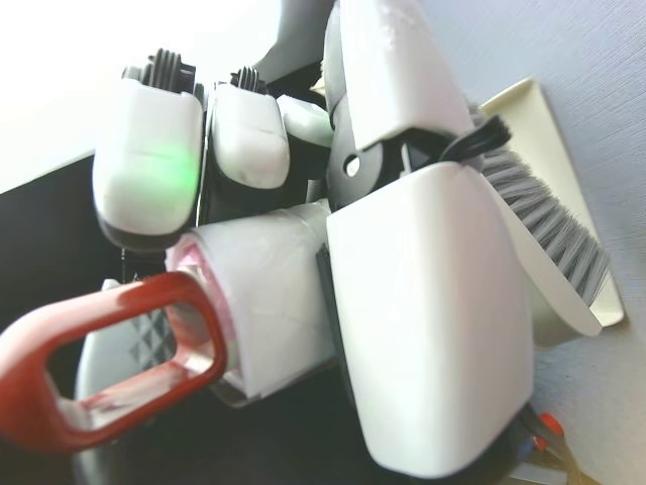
The distance between the camera and the surface at (509, 17) comes out to 200 mm.
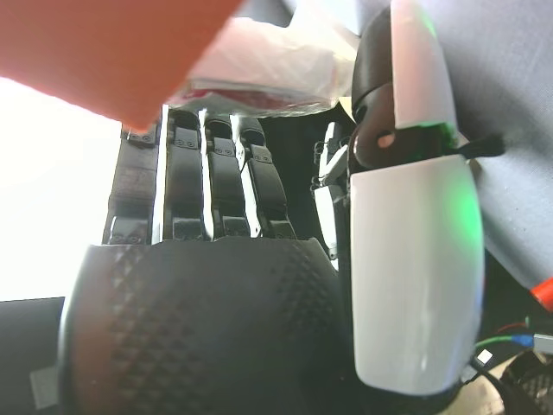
The distance between the camera and the surface at (456, 29) comes out to 134 mm.
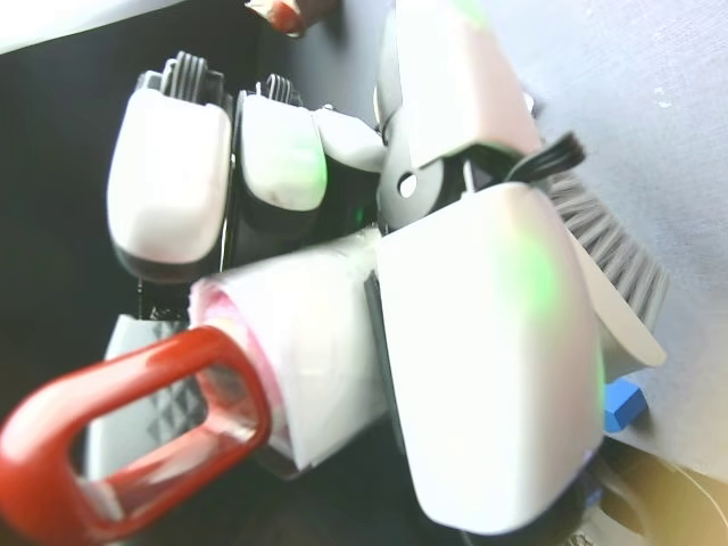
The distance between the camera and the surface at (668, 97) comes out to 185 mm.
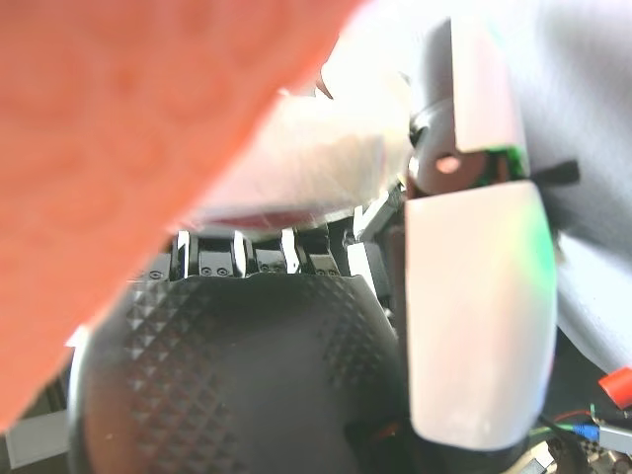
The distance between the camera and the surface at (613, 387) comes out to 295 mm.
